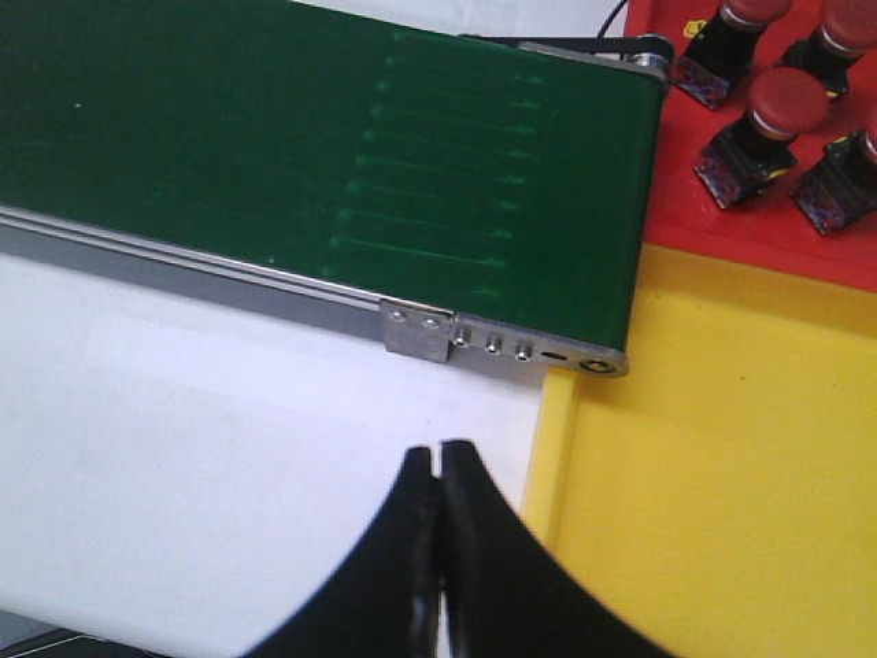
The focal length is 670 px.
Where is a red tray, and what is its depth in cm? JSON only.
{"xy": [762, 232], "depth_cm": 39.1}
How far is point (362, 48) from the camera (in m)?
0.347
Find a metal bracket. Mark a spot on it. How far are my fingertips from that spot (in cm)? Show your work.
Where the fingertips would meet: at (451, 498), depth ≈ 11.7 cm
Metal bracket: at (415, 329), depth ≈ 31.7 cm
Forward = object depth - fingertip depth = 31.7 - 11.7 = 20.0 cm
Right of the fingertips ≈ -1.1 cm
Down from the fingertips ≈ -2.4 cm
Distance = √(forward² + right² + down²) = √(20.0² + (-1.1)² + (-2.4)²) = 20.2 cm
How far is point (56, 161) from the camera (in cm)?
31.9
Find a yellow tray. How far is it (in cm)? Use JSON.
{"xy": [702, 487], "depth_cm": 33.9}
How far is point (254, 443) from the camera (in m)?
0.346
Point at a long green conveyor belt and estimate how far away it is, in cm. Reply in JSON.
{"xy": [440, 181], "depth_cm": 32.1}
